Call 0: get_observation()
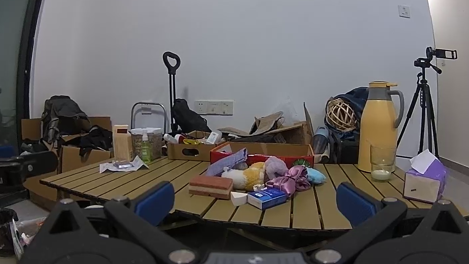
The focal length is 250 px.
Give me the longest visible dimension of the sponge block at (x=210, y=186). 109mm.
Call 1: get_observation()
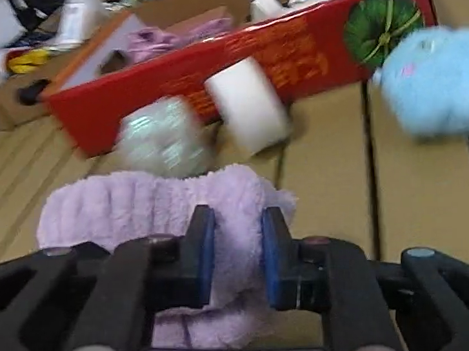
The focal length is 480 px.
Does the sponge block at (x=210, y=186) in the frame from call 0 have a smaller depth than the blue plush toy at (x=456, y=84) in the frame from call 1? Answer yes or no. No.
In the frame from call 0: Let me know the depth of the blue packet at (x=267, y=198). 527mm.
